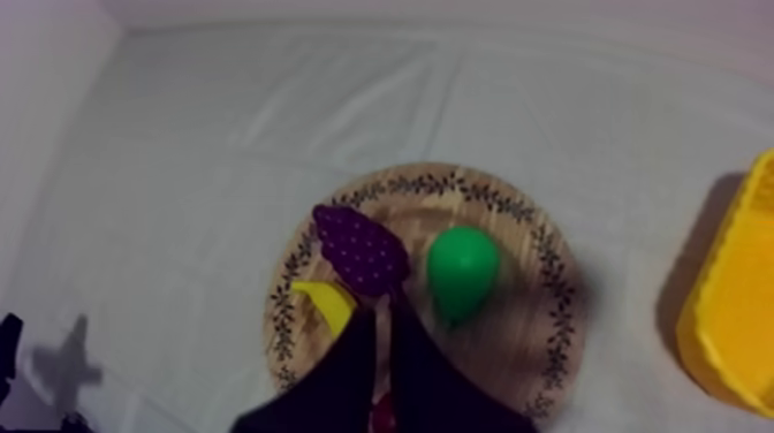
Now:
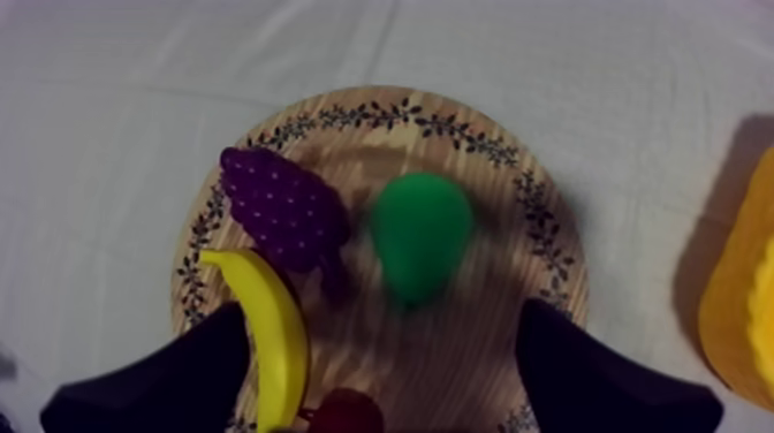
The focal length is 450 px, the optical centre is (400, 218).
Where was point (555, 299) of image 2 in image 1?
[560, 319]
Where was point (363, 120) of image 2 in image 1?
[421, 188]
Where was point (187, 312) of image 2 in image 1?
[277, 328]
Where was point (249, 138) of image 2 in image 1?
[333, 198]
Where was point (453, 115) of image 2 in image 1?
[487, 185]
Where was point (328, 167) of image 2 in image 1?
[394, 222]
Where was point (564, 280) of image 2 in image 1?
[568, 304]
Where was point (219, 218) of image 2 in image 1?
[308, 257]
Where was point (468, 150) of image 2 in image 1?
[498, 211]
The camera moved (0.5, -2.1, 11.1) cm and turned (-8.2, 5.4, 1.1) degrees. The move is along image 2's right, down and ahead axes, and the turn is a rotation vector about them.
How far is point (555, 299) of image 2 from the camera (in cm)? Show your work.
Match in image 1: (560, 319)
Lens distortion: too large to triangulate
Depth ≈ 27.6 cm
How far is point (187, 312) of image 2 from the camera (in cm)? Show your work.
Match in image 1: (277, 328)
Lens distortion: too large to triangulate
Depth ≈ 31.7 cm
